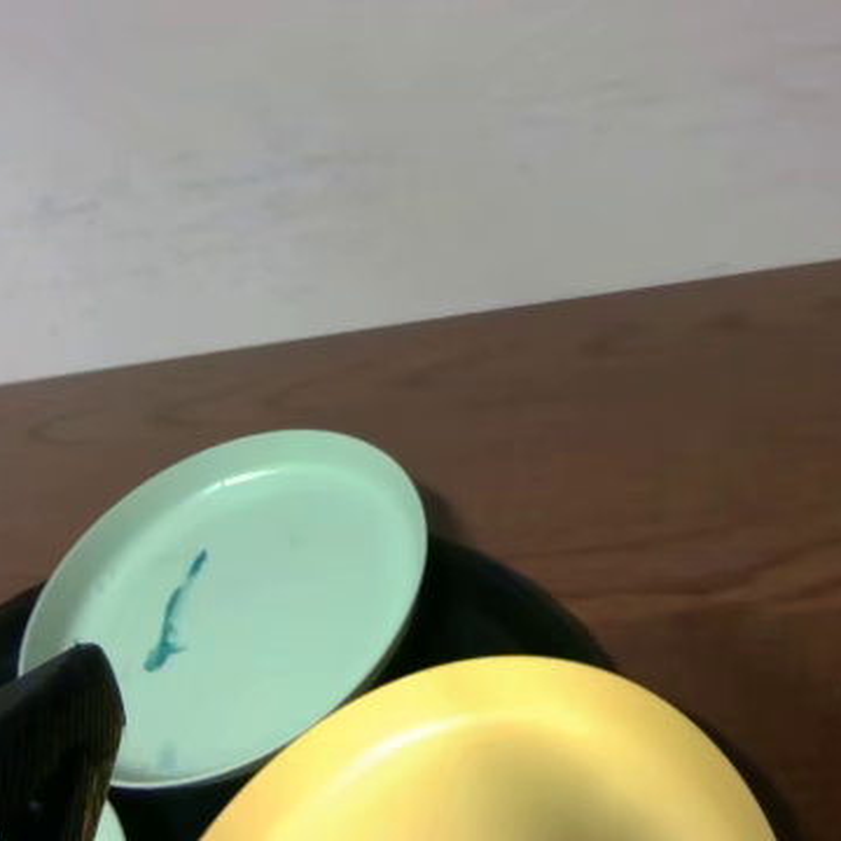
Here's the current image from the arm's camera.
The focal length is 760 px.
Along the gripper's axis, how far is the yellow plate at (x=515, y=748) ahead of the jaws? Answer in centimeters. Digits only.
11.4

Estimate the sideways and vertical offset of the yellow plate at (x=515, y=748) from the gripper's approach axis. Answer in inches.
0.6 to the right and 5.4 down

